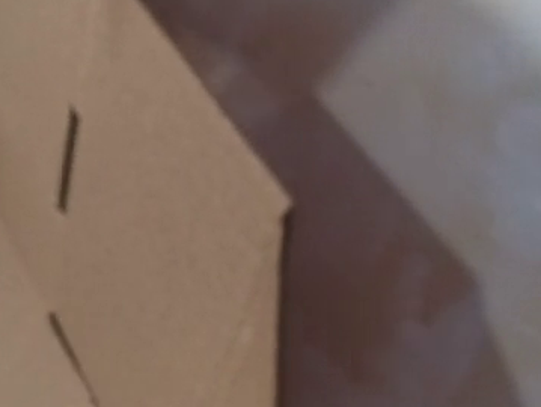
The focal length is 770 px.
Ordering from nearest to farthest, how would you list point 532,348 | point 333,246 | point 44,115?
point 532,348 < point 333,246 < point 44,115

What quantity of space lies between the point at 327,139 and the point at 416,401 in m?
0.05

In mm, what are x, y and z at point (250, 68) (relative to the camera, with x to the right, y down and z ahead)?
(-4, -28, 160)

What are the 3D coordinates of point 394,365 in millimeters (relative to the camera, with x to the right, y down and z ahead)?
(22, 29, 135)

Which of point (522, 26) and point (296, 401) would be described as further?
point (296, 401)

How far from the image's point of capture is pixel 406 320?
13.5 cm

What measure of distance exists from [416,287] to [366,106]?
35 mm

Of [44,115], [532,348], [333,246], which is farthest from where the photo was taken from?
[44,115]

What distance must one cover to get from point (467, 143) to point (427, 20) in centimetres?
2.4

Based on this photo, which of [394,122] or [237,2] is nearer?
[394,122]

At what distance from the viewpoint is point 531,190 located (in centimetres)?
12.2

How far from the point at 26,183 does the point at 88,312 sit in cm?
4.1

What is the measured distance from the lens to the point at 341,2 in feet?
0.48

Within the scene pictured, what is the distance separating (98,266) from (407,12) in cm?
8.7

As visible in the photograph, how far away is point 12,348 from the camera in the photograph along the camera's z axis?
20.8 centimetres

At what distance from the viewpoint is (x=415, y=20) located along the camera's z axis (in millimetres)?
136

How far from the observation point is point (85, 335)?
7.16 inches

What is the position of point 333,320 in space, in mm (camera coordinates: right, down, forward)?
(12, 22, 144)

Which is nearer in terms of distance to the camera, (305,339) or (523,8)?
(523,8)

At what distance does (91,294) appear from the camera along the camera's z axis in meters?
0.18

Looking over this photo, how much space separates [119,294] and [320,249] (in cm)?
4.7

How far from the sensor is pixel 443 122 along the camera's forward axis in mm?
132

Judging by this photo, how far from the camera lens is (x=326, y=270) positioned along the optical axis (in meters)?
0.15
